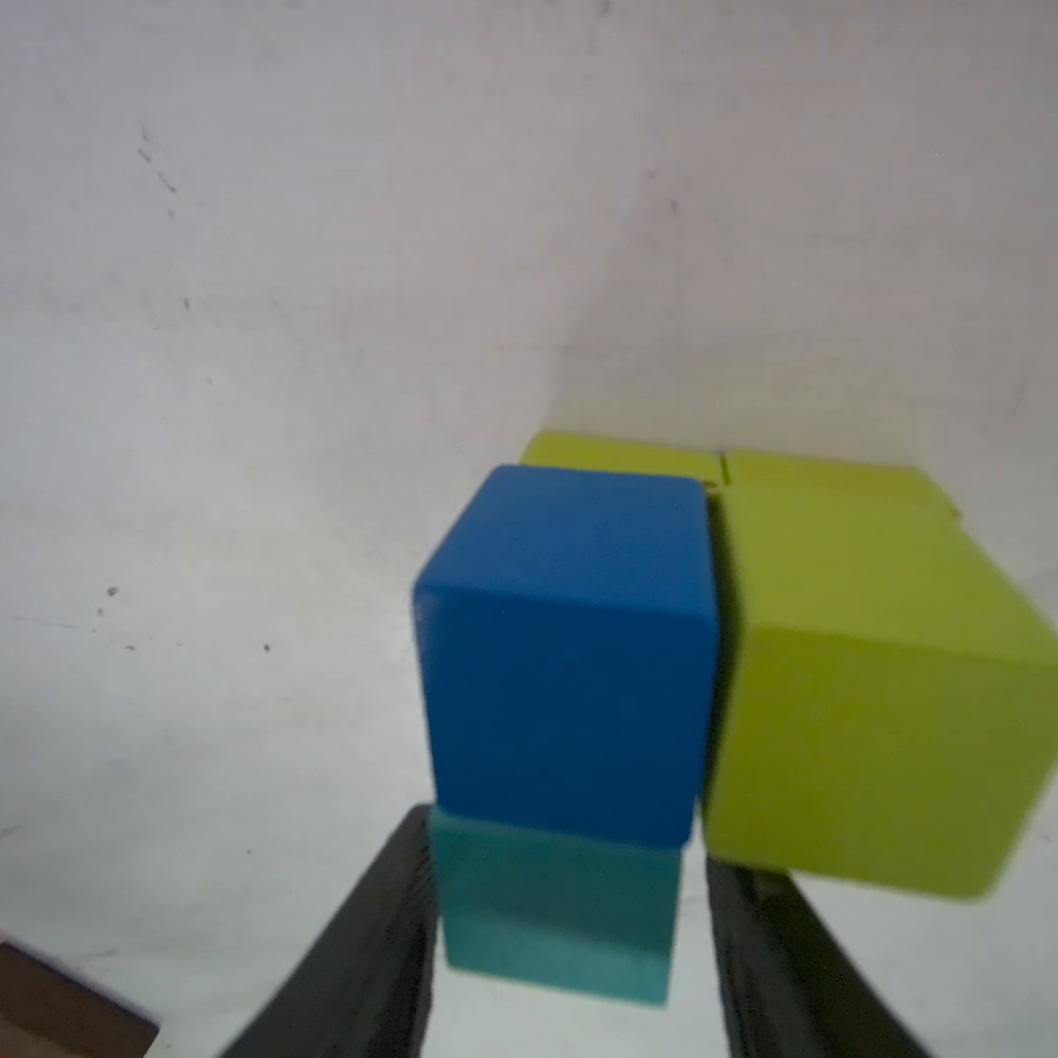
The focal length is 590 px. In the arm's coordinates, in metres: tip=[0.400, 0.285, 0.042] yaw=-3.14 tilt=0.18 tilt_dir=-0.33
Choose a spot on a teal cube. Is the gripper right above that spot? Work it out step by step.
Teal cube: pixel (557, 906)
Where the gripper would land: (566, 841)
Error right in the image ≈ 0.002 m
Error up in the image ≈ 0.013 m, ignoring height (the point only appears below the landing spot because of the viewpoint)
Image right, in the arm's axes = (cos(yaw), sin(yaw)) = (cos(-3.14), sin(-3.14)) = (-1.000, -0.002)
Image up, in the arm's axes = (-sin(yaw), cos(yaw)) = (0.002, -1.000)
Move = error right * image right + error up * image up = 0.002 * (-1.000, -0.002) + 0.013 * (0.002, -1.000) = (-0.002, -0.013) m
Target = tip + move = (0.400, 0.285) + (-0.002, -0.013) = (0.398, 0.272) m
Distance to move = sqrt((-0.002)^2 + (-0.013)^2) = 0.013 m
Lined up (within 0.02 m)? 0.013 < 0.02, so yes
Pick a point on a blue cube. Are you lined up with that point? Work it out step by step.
Blue cube: pixel (570, 642)
Where the gripper would land: (566, 841)
Error right in the image ≈ 0.003 m
Error up in the image ≈ 0.049 m
Image right, in the arm's axes = (cos(yaw), sin(yaw)) = (cos(-3.14), sin(-3.14)) = (-1.000, -0.002)
Image up, in the arm's axes = (-sin(yaw), cos(yaw)) = (0.002, -1.000)
Move = error right * image right + error up * image up = 0.003 * (-1.000, -0.002) + 0.049 * (0.002, -1.000) = (-0.003, -0.049) m
Target = tip + move = (0.400, 0.285) + (-0.003, -0.049) = (0.397, 0.236) m
Distance to move = sqrt((-0.003)^2 + (-0.049)^2) = 0.049 m
Lined up (within 0.02 m)? 0.049 >= 0.02, so no
